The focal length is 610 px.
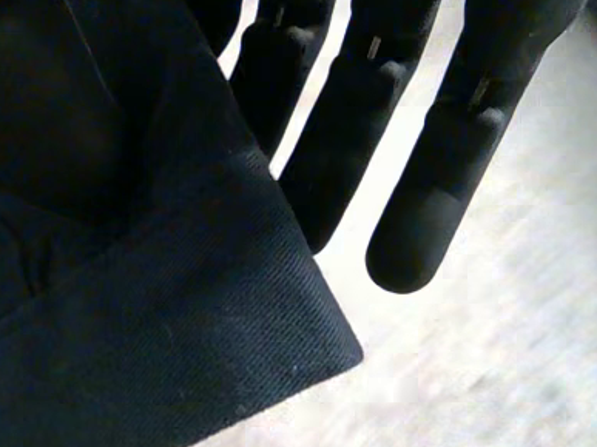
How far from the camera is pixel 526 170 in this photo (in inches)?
38.56

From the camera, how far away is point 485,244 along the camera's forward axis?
33.85 inches

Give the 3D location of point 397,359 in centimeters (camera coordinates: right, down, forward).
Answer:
(11.0, 15.5, 70.0)

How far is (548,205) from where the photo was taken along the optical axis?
964 millimetres

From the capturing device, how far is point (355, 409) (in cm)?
64.2

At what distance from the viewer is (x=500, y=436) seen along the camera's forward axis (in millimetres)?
722

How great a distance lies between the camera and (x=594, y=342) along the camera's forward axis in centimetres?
87.7

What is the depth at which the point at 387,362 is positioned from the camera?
69.1 centimetres

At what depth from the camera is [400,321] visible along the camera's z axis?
0.727 metres

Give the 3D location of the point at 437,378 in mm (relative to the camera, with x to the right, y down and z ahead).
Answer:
(158, 179, 715)

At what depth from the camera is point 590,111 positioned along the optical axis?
3.737 ft
